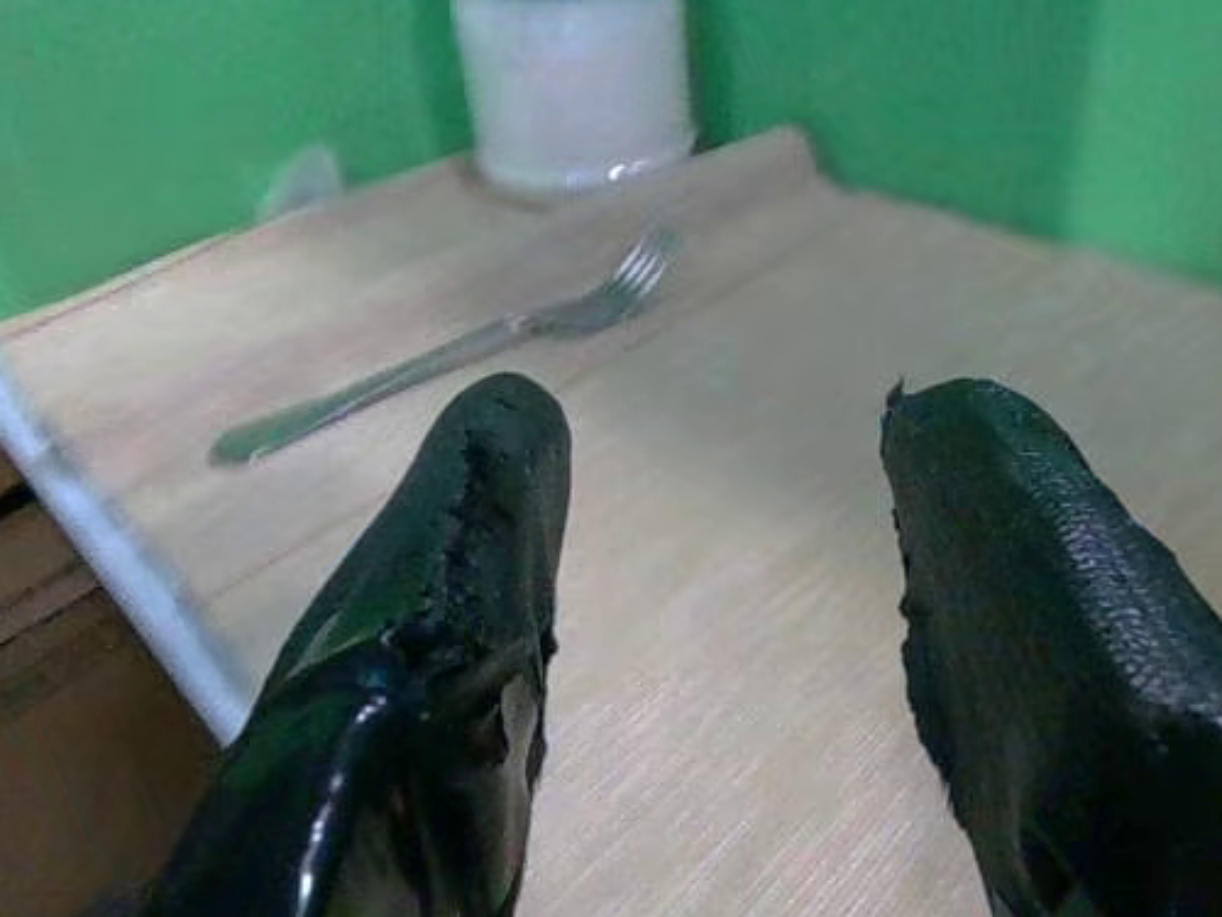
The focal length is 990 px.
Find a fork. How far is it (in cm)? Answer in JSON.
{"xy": [619, 297], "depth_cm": 37.2}
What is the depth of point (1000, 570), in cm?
7.0
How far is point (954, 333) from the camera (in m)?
0.34
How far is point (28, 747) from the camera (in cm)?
50.3
